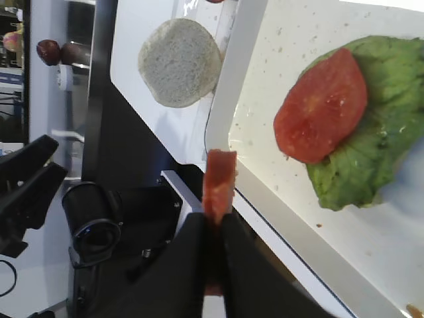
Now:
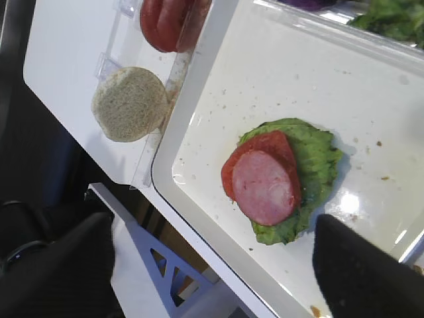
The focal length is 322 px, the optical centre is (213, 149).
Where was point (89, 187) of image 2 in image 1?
[161, 174]
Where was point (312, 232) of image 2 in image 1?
[402, 193]
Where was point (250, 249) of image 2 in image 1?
[318, 225]
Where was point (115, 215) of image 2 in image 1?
[183, 201]
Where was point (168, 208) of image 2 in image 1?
hidden
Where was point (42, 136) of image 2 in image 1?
[130, 133]
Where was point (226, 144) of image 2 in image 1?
[284, 95]
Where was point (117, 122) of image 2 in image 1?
[165, 84]
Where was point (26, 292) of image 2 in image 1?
on the gripper
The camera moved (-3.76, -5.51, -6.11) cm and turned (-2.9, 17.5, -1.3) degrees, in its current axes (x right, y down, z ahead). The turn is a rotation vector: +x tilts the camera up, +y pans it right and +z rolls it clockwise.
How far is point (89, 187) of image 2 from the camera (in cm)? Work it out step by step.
Same point in image 1: (161, 174)
Lens distortion: small
Without the rotation = (161, 174) rotated by (2.9, -17.5, 1.3) degrees = (51, 157)
Disparity in x = 51 - 89 = -38 px
Pixels from centre = 51 - 213 = -162 px
Depth = (focal length * move right - pixels from centre * move ahead) / disparity = (322 * (-3.76) - (-162) * (-6.11)) / (-38) = (-1210.72 - 989.82) / (-38) = -2200.54 / (-38) = 57.9 cm
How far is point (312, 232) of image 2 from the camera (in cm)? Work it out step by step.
Same point in image 1: (402, 193)
Lens distortion: small
Without the rotation = (402, 193) rotated by (2.9, -17.5, 1.3) degrees = (285, 175)
Disparity in y = 175 - 232 = -57 px
Pixels from centre = 175 - 149 = 26 px
Depth = (focal length * move down - pixels from centre * move ahead) / disparity = (322 * (-5.51) - 26 * (-6.11)) / (-57) = (-1774.22 - (-158.86)) / (-57) = -1615.36 / (-57) = 28.3 cm
